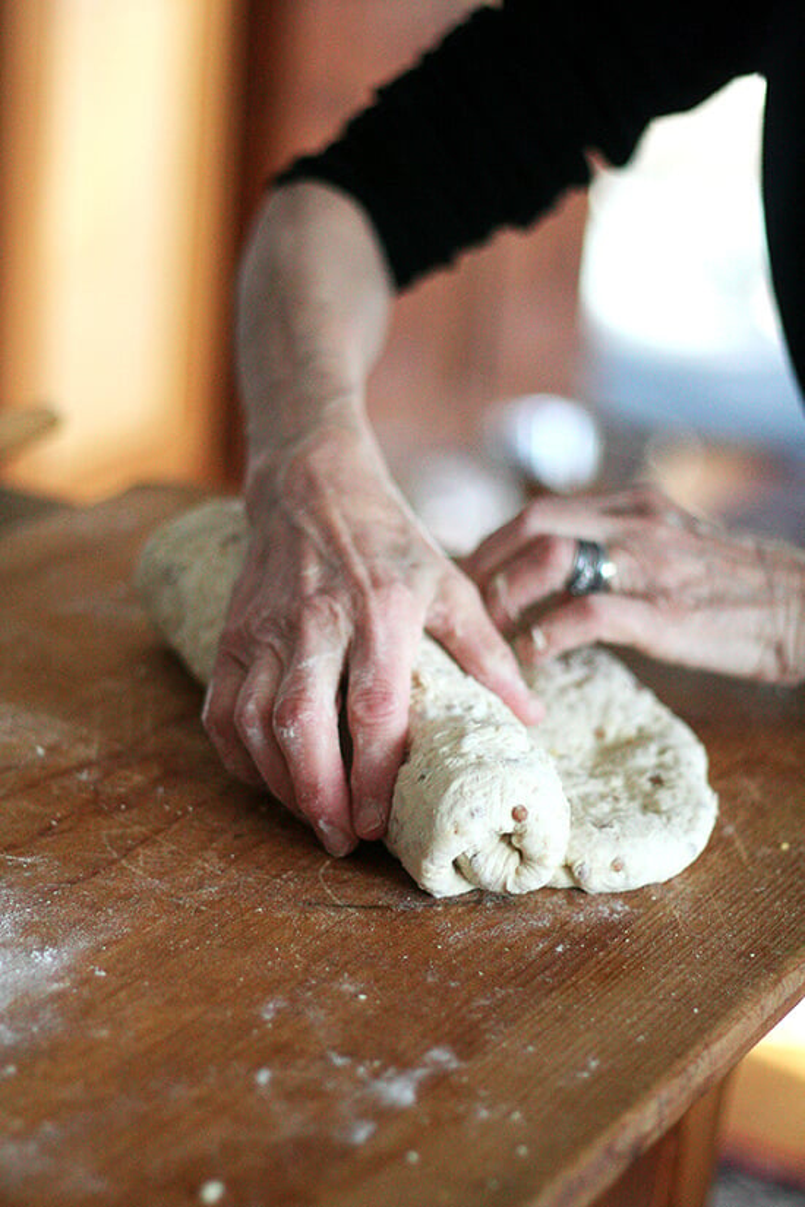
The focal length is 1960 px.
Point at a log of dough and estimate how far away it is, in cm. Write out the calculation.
Location: (483, 754)
Endpoints: (141, 569), (694, 855)
Apparent size = sqrt((694 - 141)**2 + (855 - 569)**2) = 623 px
Real size ~ 26.0 cm
Depth = focal length * real size / apparent size = 1960 * 26.0 / 623 = 81.8 cm
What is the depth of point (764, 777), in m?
0.902
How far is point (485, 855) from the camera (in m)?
0.775
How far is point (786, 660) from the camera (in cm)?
93.3
